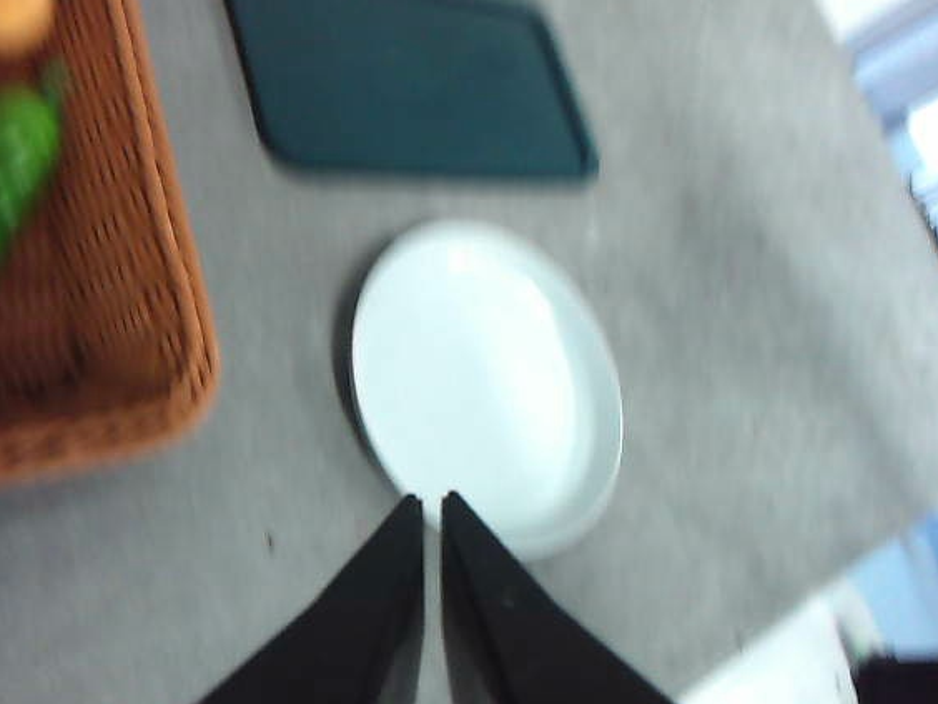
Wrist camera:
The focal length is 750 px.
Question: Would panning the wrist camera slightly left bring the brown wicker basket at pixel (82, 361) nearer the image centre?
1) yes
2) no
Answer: 1)

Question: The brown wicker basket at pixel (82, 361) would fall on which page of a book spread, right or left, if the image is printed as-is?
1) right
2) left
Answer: 2)

